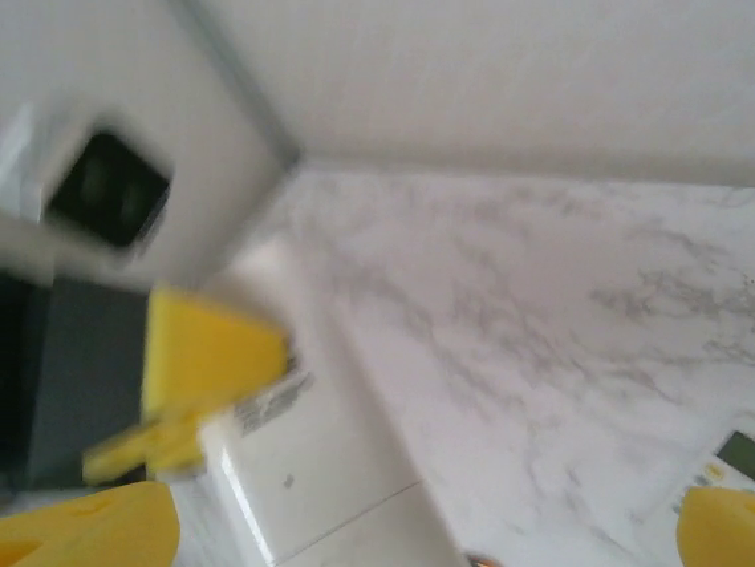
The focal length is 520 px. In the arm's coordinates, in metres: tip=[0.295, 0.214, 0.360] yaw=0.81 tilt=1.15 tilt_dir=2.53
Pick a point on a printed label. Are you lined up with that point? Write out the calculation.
Printed label: at (272, 403)
Spot straight below the gripper: below the picture
Offset right in the picture ≈ -0.055 m
Offset up in the picture ≈ 0.045 m
Picture right, in the arm's axes = (cos(yaw), sin(yaw)) = (cos(0.81), sin(0.81)) = (0.689, 0.724)
Picture up, in the arm's axes = (-sin(yaw), cos(yaw)) = (-0.724, 0.689)
Move = offset right * picture right + offset up * picture up = -0.055 * (0.689, 0.724) + 0.045 * (-0.724, 0.689) = (-0.070, -0.009) m
Goal = tip + move = (0.295, 0.214) + (-0.070, -0.009) = (0.225, 0.205) m
Length of the move = sqrt((-0.070)^2 + (-0.009)^2) = 0.071 m
Lined up (within 0.02 m)? 0.071 >= 0.02, so no
